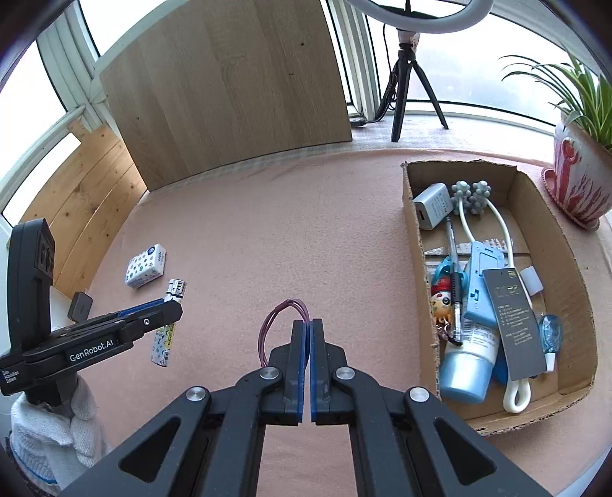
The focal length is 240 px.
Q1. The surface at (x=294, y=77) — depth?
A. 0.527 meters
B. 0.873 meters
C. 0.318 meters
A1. C

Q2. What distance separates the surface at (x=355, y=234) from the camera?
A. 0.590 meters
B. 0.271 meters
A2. B

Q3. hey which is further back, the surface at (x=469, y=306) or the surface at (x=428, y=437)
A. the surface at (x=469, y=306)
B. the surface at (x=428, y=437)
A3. A

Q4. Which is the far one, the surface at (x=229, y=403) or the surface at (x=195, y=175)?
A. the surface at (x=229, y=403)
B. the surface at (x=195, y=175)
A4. B

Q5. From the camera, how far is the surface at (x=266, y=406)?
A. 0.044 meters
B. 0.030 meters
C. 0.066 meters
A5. C

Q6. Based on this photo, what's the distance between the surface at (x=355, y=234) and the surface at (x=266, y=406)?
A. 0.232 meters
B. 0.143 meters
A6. A

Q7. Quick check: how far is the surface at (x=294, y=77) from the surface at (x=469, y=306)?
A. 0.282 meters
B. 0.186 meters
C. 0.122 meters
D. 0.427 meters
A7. D

